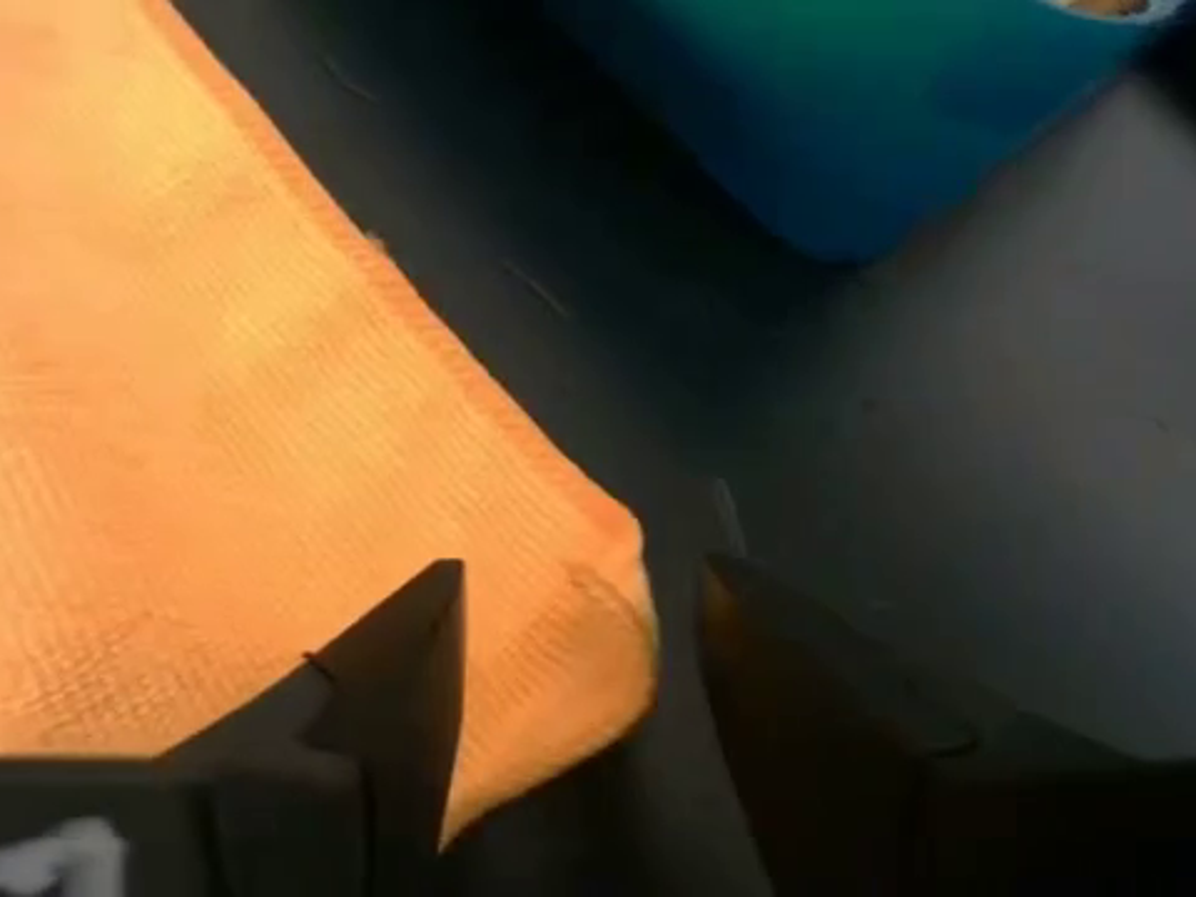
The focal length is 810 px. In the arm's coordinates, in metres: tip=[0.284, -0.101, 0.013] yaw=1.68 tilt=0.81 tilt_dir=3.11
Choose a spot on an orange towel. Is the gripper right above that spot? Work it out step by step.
Orange towel: at (113, 427)
Spot straight below the gripper: (558, 620)
Offset right in the image ≈ -0.071 m
Offset up in the image ≈ 0.030 m
Image right, in the arm's axes = (cos(yaw), sin(yaw)) = (cos(1.68), sin(1.68)) = (-0.109, 0.994)
Image up, in the arm's axes = (-sin(yaw), cos(yaw)) = (-0.994, -0.109)
Move = offset right × image right + offset up × image up = -0.071 × (-0.109, 0.994) + 0.030 × (-0.994, -0.109) = (-0.022, -0.074) m
New position = tip + move = (0.284, -0.101) + (-0.022, -0.074) = (0.262, -0.175) m
Length of the move = √((-0.022)² + (-0.074)²) = 0.077 m
Lined up (within 0.02 m)? 0.077 ≥ 0.02, so no
